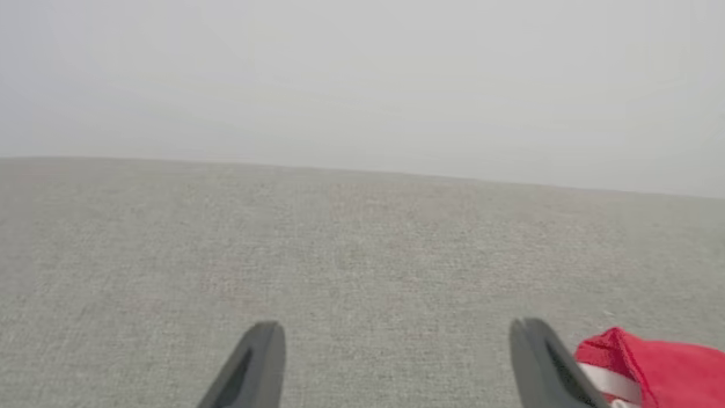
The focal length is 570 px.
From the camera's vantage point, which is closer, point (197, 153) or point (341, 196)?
point (341, 196)

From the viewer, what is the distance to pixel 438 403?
232mm

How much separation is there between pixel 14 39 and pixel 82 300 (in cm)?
35.2

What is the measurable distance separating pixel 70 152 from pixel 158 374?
1.349ft

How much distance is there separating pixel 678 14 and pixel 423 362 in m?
0.50

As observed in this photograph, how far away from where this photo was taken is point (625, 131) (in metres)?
0.62

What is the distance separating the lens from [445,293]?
0.30 meters

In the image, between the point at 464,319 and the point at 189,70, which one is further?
the point at 189,70

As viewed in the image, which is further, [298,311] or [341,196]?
[341,196]

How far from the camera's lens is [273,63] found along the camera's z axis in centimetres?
55.6

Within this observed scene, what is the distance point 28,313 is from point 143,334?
0.06 meters

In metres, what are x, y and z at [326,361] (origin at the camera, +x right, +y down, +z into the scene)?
(-0.016, 0.070, 0.252)

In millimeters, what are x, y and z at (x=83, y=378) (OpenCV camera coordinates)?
(-117, 73, 241)

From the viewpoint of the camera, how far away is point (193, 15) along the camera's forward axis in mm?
530

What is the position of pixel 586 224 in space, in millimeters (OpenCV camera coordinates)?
(152, 13, 377)

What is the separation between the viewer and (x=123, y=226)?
13.72 inches

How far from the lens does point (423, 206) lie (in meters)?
0.39

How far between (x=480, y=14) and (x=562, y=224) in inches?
10.25

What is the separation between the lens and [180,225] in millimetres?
350

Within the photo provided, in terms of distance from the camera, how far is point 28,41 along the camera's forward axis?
52.9 cm

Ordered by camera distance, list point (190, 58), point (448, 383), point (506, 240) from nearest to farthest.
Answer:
point (448, 383) → point (506, 240) → point (190, 58)

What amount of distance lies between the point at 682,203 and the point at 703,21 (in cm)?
25.7

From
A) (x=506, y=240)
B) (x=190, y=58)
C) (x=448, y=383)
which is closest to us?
(x=448, y=383)
